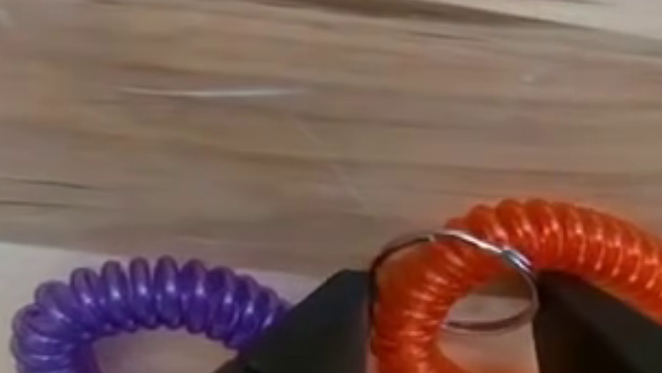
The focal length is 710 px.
Looking at this photo, would you say the desk at (338, 40) is nearer to the camera than the purple keychain at (128, 345)?
=> Yep.
The orange spring keychain at (573, 240) and the desk at (338, 40): distance? Use cm. Write numbers in words.
=> Five centimetres.
Give me the range from the camera to the orange spring keychain at (573, 240). Use cm. Write numbers in words.
=> Ten centimetres.
Checking: how far is the surface at (147, 93) from my camera right now? Use cm. Write numbers in words.
=> Eleven centimetres.
How far off is the surface at (588, 332) from whoever took this picture? Use cm. Write numbers in words.
=> Eight centimetres.
Estimate how far from the lens the surface at (277, 145) is. Use cm. Write numbers in words.
=> Eleven centimetres.
how far the purple keychain at (128, 345) from the surface at (623, 130)
Use cm. Write numbers in words.
=> Nine centimetres.
